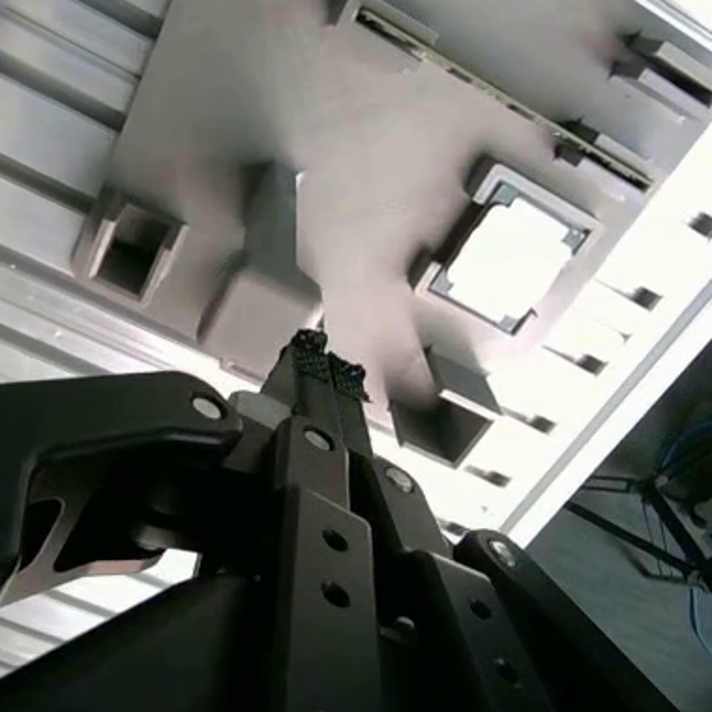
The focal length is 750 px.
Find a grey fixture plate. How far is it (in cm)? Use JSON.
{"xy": [253, 83], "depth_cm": 30.3}
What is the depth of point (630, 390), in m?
0.381
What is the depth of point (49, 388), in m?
0.100
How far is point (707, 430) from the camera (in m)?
1.327
